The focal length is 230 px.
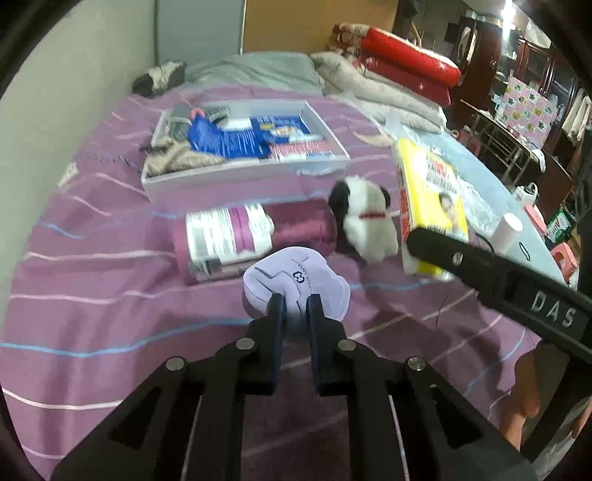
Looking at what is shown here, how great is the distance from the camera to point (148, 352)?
0.120m

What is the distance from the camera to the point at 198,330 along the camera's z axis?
140mm

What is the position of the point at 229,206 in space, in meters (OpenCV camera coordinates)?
(-0.063, -0.037, 0.218)

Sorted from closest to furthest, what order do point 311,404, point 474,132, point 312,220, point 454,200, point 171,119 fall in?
1. point 311,404
2. point 454,200
3. point 312,220
4. point 171,119
5. point 474,132

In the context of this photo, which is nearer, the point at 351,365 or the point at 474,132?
the point at 351,365

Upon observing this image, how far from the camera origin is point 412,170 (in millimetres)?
132

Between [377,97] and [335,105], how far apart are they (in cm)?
42.3

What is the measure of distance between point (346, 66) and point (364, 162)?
56.3cm

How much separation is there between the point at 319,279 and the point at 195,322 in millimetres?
91

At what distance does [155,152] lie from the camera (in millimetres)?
227

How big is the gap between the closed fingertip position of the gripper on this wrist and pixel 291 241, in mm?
56

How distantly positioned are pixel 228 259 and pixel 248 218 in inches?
1.29

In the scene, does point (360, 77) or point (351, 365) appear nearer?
point (351, 365)

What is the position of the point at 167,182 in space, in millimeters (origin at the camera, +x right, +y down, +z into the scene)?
(-141, -69, 219)

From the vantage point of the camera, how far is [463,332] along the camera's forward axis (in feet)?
0.512

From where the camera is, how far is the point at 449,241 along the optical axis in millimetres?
99

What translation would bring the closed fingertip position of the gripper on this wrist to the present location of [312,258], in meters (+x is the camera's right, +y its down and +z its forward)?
(0.012, -0.026, 0.010)

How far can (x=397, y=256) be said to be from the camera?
0.715 feet

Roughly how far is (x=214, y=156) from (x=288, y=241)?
0.148 meters

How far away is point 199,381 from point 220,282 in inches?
4.30

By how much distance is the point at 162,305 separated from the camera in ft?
0.478

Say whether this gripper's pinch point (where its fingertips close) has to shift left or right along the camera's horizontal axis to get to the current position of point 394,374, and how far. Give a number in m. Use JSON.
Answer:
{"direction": "right", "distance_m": 0.037}

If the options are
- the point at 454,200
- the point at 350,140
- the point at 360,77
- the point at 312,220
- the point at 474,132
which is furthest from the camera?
the point at 474,132

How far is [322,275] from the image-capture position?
0.445 feet

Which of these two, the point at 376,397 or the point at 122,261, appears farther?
the point at 122,261

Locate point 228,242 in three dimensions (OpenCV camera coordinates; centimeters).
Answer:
(-4.6, -0.1, 15.6)

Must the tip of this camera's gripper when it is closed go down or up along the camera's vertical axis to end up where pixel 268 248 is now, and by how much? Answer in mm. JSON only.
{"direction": "up", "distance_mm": 31}
